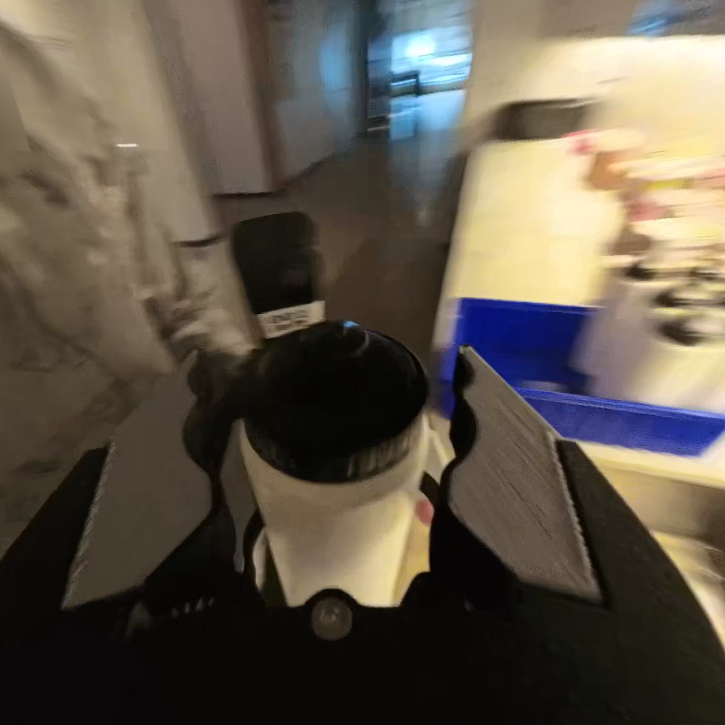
> Camera-to-lid located at (333, 399) range? No need to be exact.
around 4 in
> Depth to the blue bin located at (561, 371), please. No need to be exact.
around 30 in
> Has the bottle located at (323, 504) got more than 2 in of space between it and the camera?
yes
> In this picture, how far from the camera is the spot at (226, 4)? No need to be exact.
around 157 in
> Depth reading at the spot at (319, 398)? No need to be exact.
around 4 in
> So how far away from us is the spot at (143, 32) in this picture? No need to be exact.
around 113 in
> distance from camera to the spot at (257, 23)? No need to be exact.
around 160 in
> Range to the spot at (485, 458)? No need to be exact.
around 3 in
